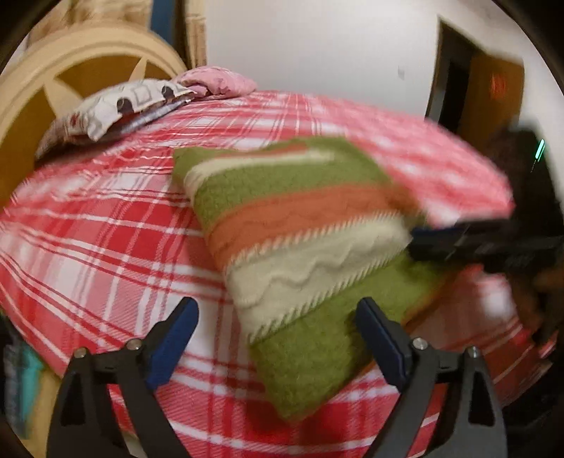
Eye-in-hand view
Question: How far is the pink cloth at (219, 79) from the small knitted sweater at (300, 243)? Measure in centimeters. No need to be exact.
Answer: Approx. 110 cm.

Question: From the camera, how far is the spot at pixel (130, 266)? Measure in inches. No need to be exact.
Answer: Approx. 7 in.

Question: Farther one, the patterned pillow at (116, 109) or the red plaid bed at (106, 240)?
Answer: The patterned pillow.

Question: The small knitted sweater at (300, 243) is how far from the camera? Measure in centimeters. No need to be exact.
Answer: Approx. 13 cm.

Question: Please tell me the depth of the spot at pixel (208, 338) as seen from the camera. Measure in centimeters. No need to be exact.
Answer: Approx. 14 cm.

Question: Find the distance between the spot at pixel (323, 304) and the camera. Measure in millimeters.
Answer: Approx. 119 mm.

